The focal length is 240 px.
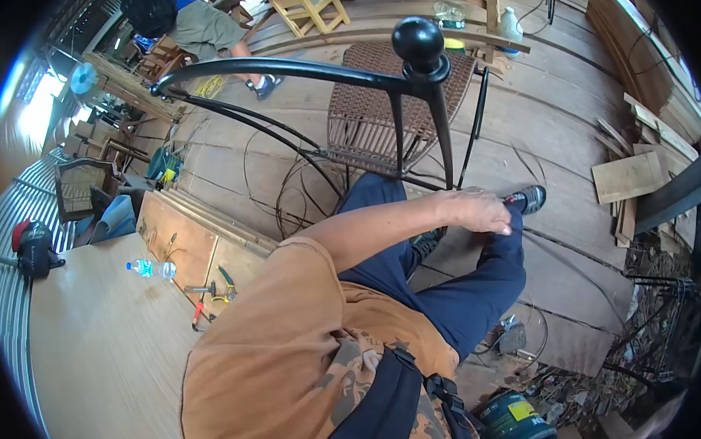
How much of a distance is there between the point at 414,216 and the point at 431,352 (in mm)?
202

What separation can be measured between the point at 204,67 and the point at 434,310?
520 mm

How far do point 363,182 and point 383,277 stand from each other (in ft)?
0.68

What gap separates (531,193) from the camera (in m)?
0.70

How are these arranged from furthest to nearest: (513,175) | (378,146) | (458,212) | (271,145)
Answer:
(271,145) → (513,175) → (378,146) → (458,212)

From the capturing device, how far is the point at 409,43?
0.283 feet

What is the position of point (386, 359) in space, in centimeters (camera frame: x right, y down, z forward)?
(3.7, 14.3, 21.7)

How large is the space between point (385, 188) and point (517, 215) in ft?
1.70

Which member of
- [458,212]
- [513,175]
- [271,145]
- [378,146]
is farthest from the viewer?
[271,145]

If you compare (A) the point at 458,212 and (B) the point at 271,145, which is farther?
(B) the point at 271,145

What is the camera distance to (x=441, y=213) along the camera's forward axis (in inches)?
12.55

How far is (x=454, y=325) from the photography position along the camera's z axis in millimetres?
421

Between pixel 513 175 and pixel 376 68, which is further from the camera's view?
pixel 513 175

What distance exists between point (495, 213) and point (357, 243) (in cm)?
21.7

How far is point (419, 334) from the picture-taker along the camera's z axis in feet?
1.04

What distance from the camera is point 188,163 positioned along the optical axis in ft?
5.46

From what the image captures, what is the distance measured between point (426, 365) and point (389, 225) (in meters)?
0.20

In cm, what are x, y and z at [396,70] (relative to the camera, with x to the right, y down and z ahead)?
(11.9, -39.1, 53.9)

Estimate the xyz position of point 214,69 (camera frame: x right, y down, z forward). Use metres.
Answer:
(-0.108, -0.120, 0.141)

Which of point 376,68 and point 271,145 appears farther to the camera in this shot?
point 271,145

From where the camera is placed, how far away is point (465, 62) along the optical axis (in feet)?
1.54

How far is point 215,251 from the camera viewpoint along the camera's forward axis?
2.757 ft

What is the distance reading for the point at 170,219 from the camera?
3.334 ft
